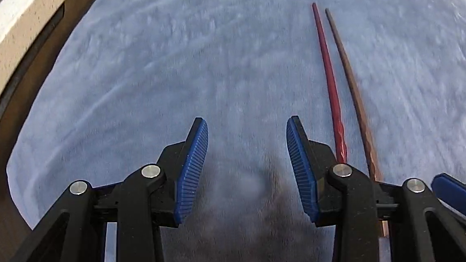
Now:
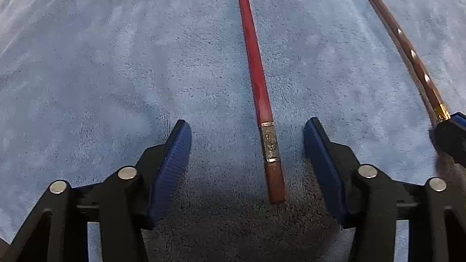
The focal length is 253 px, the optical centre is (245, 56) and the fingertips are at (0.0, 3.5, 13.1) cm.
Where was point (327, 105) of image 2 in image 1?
[382, 169]
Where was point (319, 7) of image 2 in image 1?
[378, 94]
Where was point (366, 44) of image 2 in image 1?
[408, 122]
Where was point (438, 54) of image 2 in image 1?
[458, 126]
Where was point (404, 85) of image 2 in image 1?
[432, 152]
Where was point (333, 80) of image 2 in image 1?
[387, 151]
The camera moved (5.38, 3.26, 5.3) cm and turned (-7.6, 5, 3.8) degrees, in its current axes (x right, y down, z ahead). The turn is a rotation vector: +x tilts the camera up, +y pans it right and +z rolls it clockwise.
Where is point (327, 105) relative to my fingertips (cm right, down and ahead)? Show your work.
Match in image 1: (382, 169)
Lens distortion: too large to triangulate
Estimated depth: about 13.0 cm
Right of the camera: about 4.4 cm
Down from the camera: about 2.7 cm
Offset = (right, down, depth) - fingertips = (4.4, 2.7, 13.0) - (0.0, 3.5, 13.1) = (4.4, -0.8, -0.1) cm
Between the fingers? maybe
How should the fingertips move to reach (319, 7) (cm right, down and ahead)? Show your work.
Match in image 1: (378, 94)
Lens distortion: too large to triangulate
Estimated depth: about 16.8 cm
Right of the camera: about 5.1 cm
Down from the camera: about -3.4 cm
Offset = (right, down, depth) - fingertips = (5.1, -3.4, 16.8) - (0.0, 3.5, 13.1) = (5.1, -6.9, 3.7) cm
Between the fingers? no
